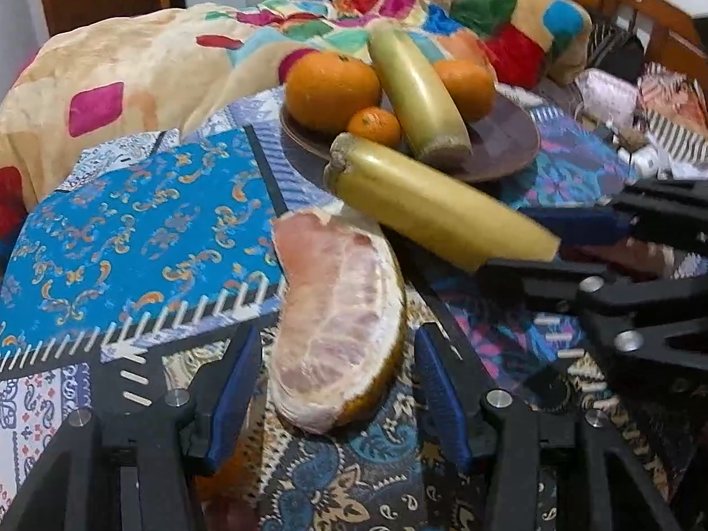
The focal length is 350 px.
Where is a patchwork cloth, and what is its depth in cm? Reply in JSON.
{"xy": [123, 240], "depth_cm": 17.7}
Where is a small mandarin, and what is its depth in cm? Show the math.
Location: (375, 127)
Edges: (352, 116), (402, 133)
Apparent size = sqrt((402 - 352)^2 + (133 - 116)^2) = 53 px
Real size ≈ 3.2 cm
Depth = focal length * real size / apparent size = 350 * 3.2 / 53 = 21.1 cm
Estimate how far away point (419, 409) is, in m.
0.118
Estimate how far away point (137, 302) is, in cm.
15.0
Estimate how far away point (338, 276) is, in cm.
13.9
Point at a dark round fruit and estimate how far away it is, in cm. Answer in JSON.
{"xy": [237, 529], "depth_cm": 7.7}
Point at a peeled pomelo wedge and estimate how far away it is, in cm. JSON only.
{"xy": [338, 314], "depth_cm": 12.7}
